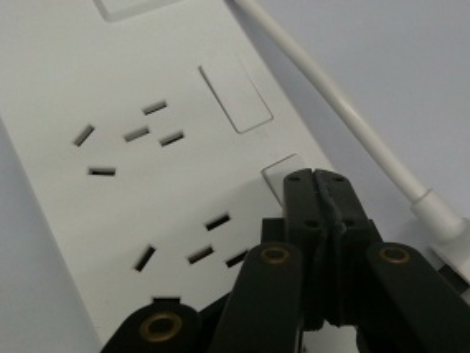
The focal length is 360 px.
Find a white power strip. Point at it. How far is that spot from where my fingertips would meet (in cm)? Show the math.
Where the fingertips would meet: pixel (319, 221), depth ≈ 11.4 cm
White power strip: pixel (159, 134), depth ≈ 11.5 cm
Ahead = object depth - fingertip depth = 11.5 - 11.4 = 0.1 cm
Right of the fingertips ≈ -5.1 cm
Down from the fingertips ≈ -2.8 cm
Distance = √(ahead² + right² + down²) = √(0.1² + (-5.1)² + (-2.8)²) = 5.8 cm
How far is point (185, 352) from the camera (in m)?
0.05
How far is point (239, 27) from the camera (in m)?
0.13
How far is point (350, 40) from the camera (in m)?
0.17
